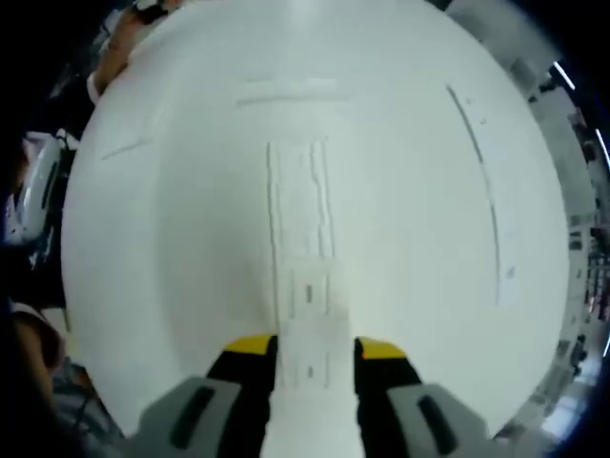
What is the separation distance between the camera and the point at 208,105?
0.131m

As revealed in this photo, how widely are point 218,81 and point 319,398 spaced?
0.300m

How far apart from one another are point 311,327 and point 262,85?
0.206 m

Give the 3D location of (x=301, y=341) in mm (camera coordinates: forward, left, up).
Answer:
(127, 7, -69)

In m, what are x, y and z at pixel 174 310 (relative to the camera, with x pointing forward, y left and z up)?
(0.119, 0.104, -0.052)

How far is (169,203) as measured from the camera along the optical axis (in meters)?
0.124

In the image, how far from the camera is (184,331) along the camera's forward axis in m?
0.119

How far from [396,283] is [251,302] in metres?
0.105

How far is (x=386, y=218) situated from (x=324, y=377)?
0.418 feet

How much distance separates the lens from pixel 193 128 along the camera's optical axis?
5.06 inches

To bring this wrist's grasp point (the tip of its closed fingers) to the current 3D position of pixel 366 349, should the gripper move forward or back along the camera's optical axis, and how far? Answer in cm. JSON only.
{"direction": "back", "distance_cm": 4.4}

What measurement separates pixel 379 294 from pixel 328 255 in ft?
0.157

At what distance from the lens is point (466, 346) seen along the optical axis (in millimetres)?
142

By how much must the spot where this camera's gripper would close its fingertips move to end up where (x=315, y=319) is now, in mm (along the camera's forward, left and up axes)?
(2, 9, 3)

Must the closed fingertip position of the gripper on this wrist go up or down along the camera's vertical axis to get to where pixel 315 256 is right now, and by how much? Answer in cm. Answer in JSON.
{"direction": "up", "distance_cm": 4.6}

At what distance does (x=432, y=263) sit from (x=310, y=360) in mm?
121

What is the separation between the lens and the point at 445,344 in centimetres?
13.9

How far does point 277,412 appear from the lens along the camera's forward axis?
12.0 centimetres

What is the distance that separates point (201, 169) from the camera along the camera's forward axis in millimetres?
128

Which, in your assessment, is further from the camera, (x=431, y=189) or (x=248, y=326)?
(x=431, y=189)

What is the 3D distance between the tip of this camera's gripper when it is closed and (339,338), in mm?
16

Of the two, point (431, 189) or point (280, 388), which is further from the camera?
point (431, 189)

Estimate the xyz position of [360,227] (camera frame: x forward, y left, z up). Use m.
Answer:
(0.137, -0.034, 0.010)

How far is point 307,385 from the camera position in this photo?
125 millimetres
